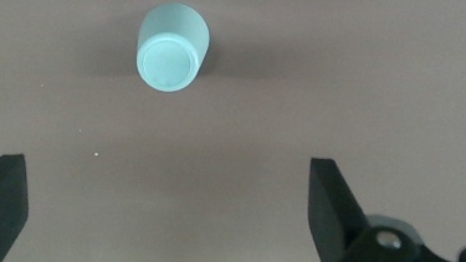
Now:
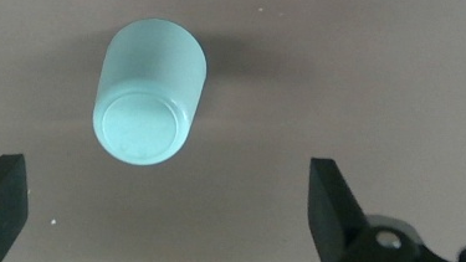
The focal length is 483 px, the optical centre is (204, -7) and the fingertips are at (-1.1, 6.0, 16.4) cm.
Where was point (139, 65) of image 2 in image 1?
[167, 25]
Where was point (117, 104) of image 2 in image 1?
[153, 49]
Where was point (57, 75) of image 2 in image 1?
[105, 42]
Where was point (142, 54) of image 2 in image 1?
[169, 19]
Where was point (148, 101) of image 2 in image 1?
[173, 46]
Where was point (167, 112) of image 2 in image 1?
[185, 54]
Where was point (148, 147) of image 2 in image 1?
[172, 78]
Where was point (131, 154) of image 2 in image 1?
[160, 83]
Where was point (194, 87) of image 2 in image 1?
[202, 43]
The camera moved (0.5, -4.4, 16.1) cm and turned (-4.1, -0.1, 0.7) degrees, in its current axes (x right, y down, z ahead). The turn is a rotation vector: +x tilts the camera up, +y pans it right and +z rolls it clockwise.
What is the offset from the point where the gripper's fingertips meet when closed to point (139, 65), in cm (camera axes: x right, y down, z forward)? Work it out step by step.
In image 1: (167, 25)
Lens distortion: small
Corrected for the turn = (167, 25) rotated by (4.1, 0.1, -0.7) degrees = (168, -9)
Parallax in y = -9 − 65 = -74 px
Pixels from centre = -9 − (-7) = -2 px
Depth = (focal length × move down − pixels from centre × move ahead) ÷ parallax = (483 × (-4.4) − (-2) × 16.1) ÷ (-74) = (-2125.2 − (-32.2)) ÷ (-74) = -2093 ÷ (-74) = 28.3 cm
Right of the camera = (x − centre x) × depth ÷ focal length = (139 − 204) × 28.3 ÷ 483 = -3.8 cm
Down from the camera = (y − centre y) × depth ÷ focal length = (65 − (-7)) × 28.3 ÷ 483 = 4.2 cm
From the fingertips = (right, down, depth) − fingertips = (-3.8, 4.2, 28.3) − (-1.1, 6.0, 16.4) = (-2.7, -1.8, 11.9) cm
Would closing now pinch that exact spot? no
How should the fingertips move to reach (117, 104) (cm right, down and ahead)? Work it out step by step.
In image 1: (153, 49)
Lens distortion: small
Corrected for the turn = (153, 49) rotated by (4.1, 0.1, -0.7) degrees = (155, 15)
Parallax in y = 15 − 104 = -89 px
Pixels from centre = 15 − (-7) = 22 px
Depth = (focal length × move down − pixels from centre × move ahead) ÷ parallax = (483 × (-4.4) − 22 × 16.1) ÷ (-89) = (-2125.2 − 354.2) ÷ (-89) = -2479.4 ÷ (-89) = 27.9 cm
Right of the camera = (x − centre x) × depth ÷ focal length = (117 − 204) × 27.9 ÷ 483 = -5.0 cm
Down from the camera = (y − centre y) × depth ÷ focal length = (104 − (-7)) × 27.9 ÷ 483 = 6.4 cm
From the fingertips = (right, down, depth) − fingertips = (-5.0, 6.4, 27.9) − (-1.1, 6.0, 16.4) = (-3.9, 0.4, 11.5) cm
Would closing now pinch that exact spot? no
